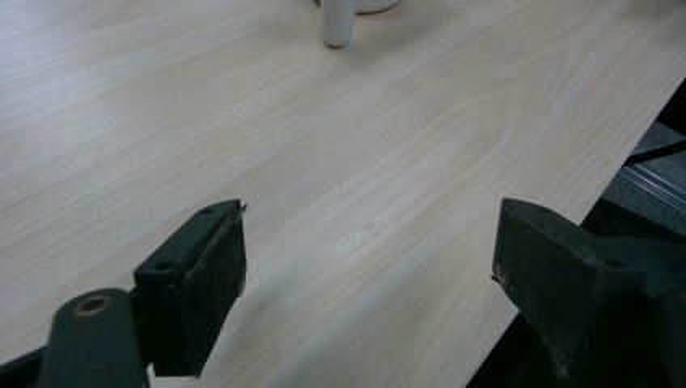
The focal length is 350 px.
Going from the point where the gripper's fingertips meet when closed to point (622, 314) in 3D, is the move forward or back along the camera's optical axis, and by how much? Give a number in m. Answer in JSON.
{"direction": "back", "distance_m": 0.050}

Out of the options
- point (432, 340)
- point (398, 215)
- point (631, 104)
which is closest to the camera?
point (432, 340)

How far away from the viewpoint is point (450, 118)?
0.177 m

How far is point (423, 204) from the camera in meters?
0.145

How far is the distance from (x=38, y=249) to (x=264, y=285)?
0.077 metres

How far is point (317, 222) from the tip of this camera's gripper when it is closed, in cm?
2.9

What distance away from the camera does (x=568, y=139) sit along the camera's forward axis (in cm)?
17.8

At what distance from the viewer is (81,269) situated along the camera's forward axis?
116 millimetres

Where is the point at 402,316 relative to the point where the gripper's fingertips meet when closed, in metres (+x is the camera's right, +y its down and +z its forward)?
(0.010, 0.034, 0.005)

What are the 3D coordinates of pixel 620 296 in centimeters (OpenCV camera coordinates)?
(5.0, 1.8, 6.3)

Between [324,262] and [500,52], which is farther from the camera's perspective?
[500,52]

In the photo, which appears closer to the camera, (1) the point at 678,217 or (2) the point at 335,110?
(2) the point at 335,110

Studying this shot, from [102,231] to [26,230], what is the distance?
0.98 inches

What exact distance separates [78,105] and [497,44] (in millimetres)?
233

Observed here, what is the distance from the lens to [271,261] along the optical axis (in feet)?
0.408

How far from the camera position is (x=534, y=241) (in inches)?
3.18

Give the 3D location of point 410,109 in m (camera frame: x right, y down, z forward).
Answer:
(0.034, -0.043, 0.178)

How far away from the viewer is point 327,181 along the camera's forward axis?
0.482 ft

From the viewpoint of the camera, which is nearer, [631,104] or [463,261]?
[463,261]

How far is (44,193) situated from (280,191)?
87 millimetres

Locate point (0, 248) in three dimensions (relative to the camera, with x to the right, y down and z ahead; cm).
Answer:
(-11.4, 1.8, 11.7)

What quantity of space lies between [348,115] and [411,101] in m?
0.036

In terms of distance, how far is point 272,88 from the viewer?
176mm

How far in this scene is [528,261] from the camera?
3.27 inches

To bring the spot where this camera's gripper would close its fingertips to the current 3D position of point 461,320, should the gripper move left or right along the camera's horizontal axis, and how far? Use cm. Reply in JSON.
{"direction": "right", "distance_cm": 3.1}

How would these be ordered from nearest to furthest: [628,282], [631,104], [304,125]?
[628,282], [304,125], [631,104]

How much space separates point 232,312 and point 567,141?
176 millimetres
